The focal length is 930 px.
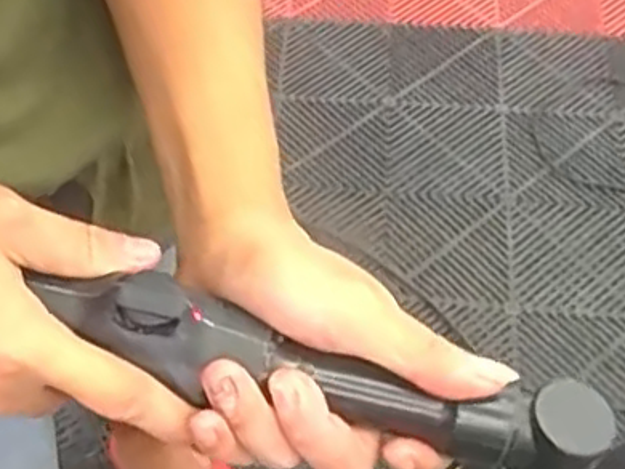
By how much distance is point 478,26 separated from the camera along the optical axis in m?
1.906

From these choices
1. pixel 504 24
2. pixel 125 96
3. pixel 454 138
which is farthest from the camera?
pixel 504 24

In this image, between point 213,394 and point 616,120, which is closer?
point 213,394

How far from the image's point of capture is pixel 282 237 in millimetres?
363

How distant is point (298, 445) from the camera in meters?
0.343

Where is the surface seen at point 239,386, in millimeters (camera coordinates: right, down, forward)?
(-26, 55, 331)

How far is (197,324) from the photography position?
13.22 inches

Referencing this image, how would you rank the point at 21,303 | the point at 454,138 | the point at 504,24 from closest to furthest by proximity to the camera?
the point at 21,303 → the point at 454,138 → the point at 504,24

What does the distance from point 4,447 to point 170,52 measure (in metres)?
0.377

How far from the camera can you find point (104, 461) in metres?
1.338

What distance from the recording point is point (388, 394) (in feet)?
1.144

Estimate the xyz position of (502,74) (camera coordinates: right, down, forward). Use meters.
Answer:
(0.364, -0.309, 1.815)

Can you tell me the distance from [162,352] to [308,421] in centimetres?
5.9

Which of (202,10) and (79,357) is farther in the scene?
(202,10)

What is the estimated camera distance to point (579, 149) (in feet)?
5.616

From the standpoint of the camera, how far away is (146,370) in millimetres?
336

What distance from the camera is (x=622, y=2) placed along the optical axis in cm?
197.6

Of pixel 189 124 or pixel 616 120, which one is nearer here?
pixel 189 124

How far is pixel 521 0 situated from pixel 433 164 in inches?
20.49

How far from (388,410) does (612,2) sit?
1.820 m

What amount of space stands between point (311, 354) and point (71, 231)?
0.334 ft

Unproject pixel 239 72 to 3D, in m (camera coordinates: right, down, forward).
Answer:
(-0.031, -0.068, 0.388)

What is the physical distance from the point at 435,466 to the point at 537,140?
56.59 inches
